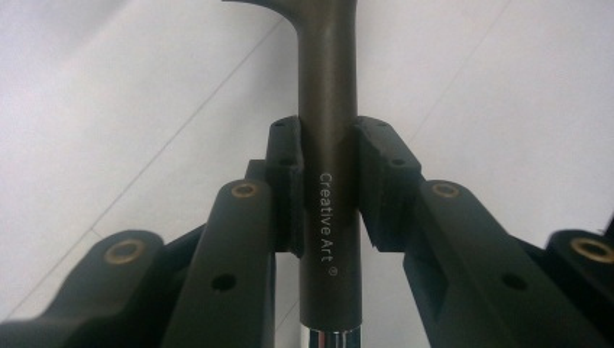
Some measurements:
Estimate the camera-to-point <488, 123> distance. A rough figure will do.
Close to 17 centimeters.
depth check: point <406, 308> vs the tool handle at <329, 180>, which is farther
Point <406, 308> is more distant.
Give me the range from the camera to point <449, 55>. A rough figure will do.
The camera is 17 centimeters from point <449, 55>.
